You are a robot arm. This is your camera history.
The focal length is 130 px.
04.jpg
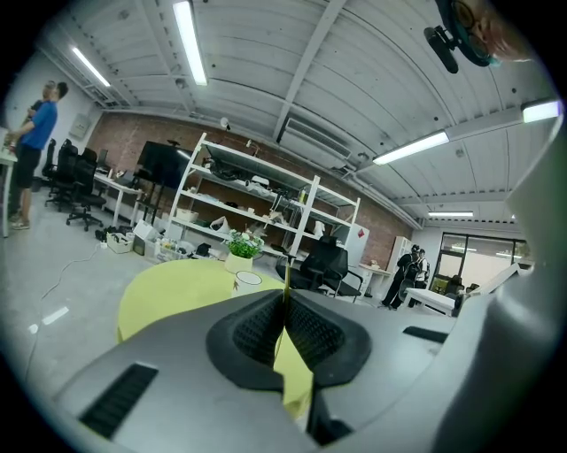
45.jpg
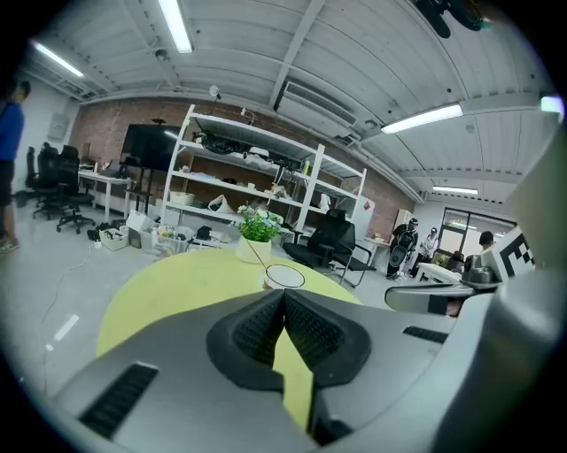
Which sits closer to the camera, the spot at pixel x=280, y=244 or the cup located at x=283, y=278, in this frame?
the cup located at x=283, y=278
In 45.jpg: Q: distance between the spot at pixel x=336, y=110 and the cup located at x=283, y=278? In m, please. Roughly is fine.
2.8 metres
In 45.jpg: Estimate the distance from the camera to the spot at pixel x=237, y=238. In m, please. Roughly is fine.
2.3 metres
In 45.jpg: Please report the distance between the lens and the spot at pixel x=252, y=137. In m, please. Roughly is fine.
2.0 metres
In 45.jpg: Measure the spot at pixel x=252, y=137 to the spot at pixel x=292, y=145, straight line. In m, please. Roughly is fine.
0.7 metres
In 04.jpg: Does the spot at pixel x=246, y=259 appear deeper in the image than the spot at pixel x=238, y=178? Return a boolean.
false
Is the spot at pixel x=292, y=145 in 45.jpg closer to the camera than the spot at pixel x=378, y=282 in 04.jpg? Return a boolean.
true
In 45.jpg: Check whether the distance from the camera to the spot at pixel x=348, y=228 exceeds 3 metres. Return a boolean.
false
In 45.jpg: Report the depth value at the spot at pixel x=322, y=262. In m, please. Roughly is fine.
1.6 metres
